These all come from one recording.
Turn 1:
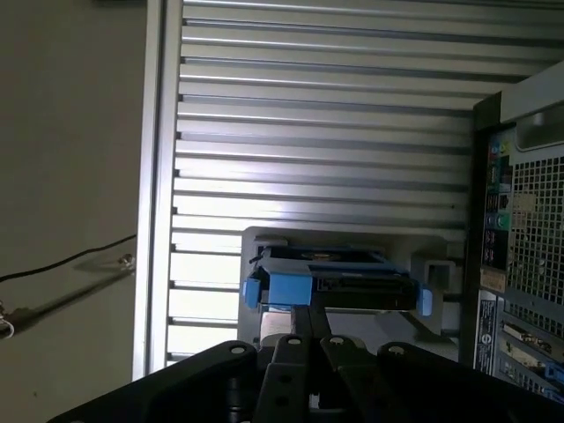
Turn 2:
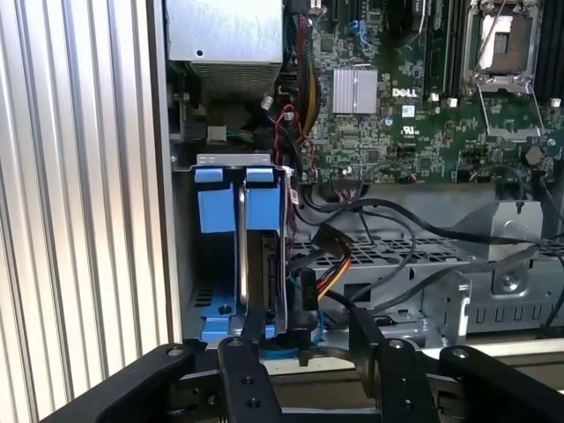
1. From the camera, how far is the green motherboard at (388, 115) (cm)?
35.1
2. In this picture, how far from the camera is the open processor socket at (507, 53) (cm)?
35.7
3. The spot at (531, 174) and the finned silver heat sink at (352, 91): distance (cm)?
23.0
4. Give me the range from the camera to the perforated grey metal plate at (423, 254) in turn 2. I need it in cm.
33.0
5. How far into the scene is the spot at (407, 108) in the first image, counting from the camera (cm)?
36.8
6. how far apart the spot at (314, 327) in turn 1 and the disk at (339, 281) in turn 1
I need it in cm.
8.5
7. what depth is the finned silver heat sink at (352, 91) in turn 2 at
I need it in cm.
34.2
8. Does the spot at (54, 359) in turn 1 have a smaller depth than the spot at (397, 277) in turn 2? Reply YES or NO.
NO
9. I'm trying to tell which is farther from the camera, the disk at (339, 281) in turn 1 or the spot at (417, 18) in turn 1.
spot at (417, 18) in turn 1
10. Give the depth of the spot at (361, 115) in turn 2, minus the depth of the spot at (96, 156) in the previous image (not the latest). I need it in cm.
-83.2
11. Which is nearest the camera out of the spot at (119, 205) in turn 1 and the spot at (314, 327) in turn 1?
spot at (314, 327) in turn 1
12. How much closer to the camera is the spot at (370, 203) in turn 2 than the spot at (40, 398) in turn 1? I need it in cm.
85.7
